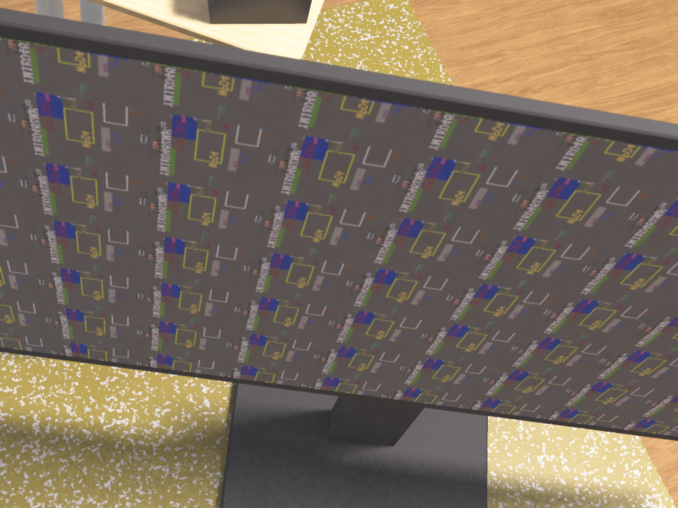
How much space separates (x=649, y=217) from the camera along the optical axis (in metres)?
0.487

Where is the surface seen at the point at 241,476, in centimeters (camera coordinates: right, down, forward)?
(-7.9, 18.0, 83.6)

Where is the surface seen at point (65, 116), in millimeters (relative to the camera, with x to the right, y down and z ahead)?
(-118, -59, 448)

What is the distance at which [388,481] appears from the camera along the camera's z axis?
85.6 centimetres

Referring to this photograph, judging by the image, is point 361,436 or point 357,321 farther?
point 361,436

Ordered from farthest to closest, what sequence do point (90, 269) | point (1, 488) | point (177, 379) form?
point (177, 379)
point (1, 488)
point (90, 269)

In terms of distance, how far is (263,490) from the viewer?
32.86 inches

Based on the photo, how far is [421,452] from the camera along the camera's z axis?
0.872 metres

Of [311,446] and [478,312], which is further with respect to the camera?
[311,446]

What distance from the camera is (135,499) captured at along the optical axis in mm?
823

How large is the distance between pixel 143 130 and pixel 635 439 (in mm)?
626

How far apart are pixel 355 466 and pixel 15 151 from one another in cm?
47.0

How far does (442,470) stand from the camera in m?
0.868

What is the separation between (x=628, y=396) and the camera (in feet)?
2.286

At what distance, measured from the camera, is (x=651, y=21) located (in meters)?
2.247

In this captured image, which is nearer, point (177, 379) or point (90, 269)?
point (90, 269)

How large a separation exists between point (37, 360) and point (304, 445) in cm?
23.2

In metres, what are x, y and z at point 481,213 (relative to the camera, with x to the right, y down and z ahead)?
(0.068, -0.019, 0.495)

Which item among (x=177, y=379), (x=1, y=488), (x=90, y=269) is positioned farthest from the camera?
(x=177, y=379)

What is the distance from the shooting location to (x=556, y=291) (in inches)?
22.22

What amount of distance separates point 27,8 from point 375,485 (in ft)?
4.732

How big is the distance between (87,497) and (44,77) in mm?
481

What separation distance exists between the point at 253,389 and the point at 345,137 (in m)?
0.461
